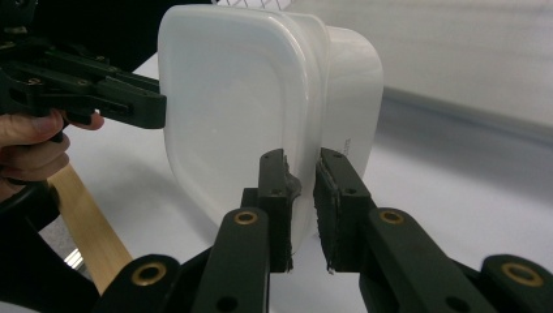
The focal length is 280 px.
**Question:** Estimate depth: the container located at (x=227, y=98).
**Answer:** 15.5 cm

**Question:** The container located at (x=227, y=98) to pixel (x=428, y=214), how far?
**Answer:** 14.8 cm

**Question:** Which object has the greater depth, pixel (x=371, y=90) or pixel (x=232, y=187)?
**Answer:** pixel (x=232, y=187)

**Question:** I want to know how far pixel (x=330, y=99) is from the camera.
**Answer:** 12.5 cm

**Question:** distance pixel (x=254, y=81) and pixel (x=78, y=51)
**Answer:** 16.0 cm

